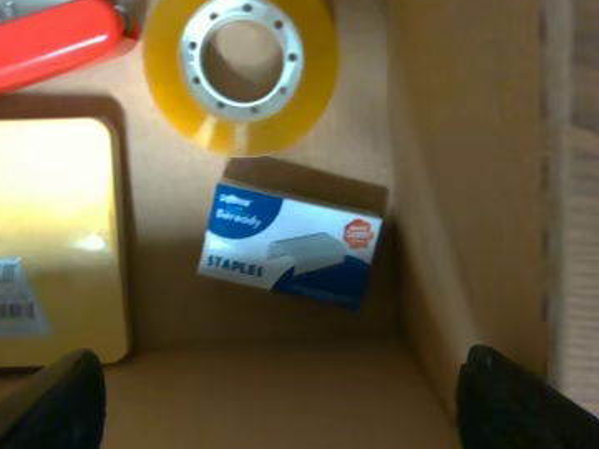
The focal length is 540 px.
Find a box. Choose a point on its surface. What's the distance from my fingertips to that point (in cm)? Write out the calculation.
Where the fingertips would meet: pixel (274, 390), depth ≈ 9.5 cm
Box: pixel (289, 246), depth ≈ 16.7 cm
Forward = object depth − fingertip depth = 16.7 − 9.5 = 7.2 cm
Right of the fingertips ≈ 0.5 cm
Down from the fingertips ≈ -1.8 cm
Distance = √(forward² + right² + down²) = √(7.2² + 0.5² + (-1.8)²) = 7.4 cm
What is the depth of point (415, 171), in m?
0.154
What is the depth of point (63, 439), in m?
0.079
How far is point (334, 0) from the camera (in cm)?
16.7
